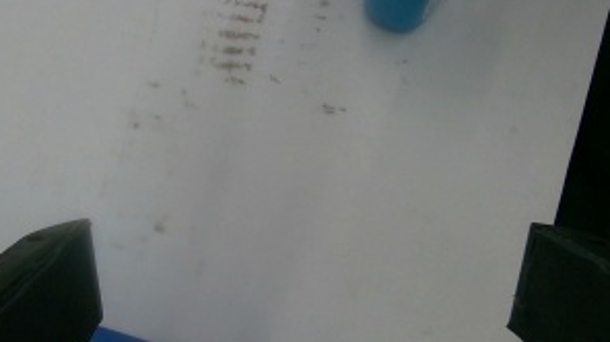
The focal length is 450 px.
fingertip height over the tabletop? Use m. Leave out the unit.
0.20

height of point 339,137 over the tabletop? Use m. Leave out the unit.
0.00

